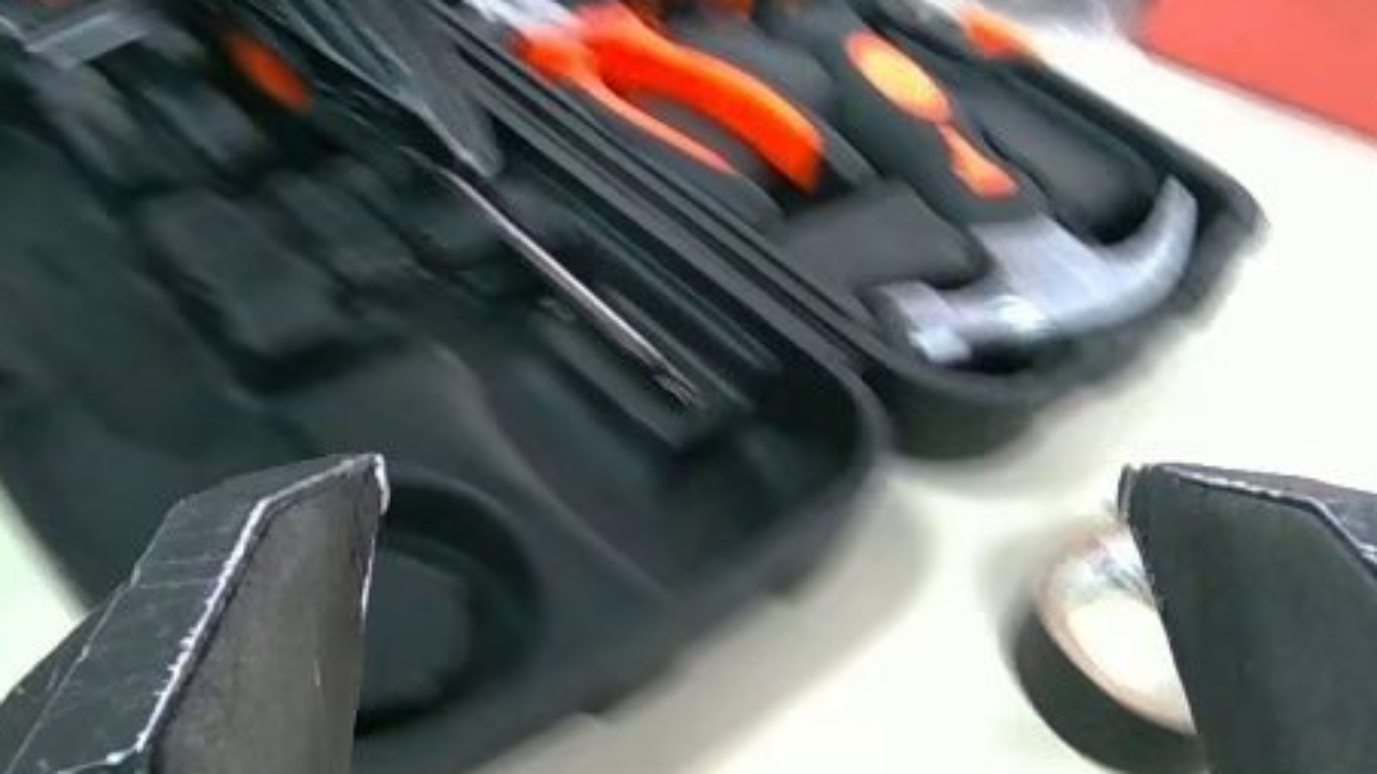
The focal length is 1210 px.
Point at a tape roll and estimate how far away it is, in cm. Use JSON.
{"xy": [1089, 650], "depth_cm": 22.2}
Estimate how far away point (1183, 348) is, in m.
0.308
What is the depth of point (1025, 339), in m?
0.265
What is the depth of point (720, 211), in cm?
28.4
